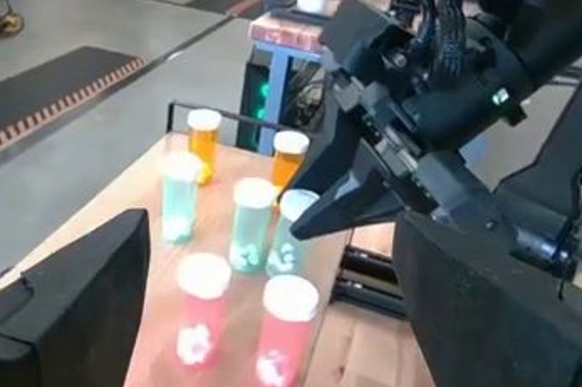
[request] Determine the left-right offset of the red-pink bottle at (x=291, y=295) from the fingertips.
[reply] Roughly 1.8 cm to the right.
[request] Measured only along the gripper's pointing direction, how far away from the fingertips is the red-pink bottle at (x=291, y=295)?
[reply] 13.5 cm more.
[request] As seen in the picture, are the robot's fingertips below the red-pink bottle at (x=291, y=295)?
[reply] No.
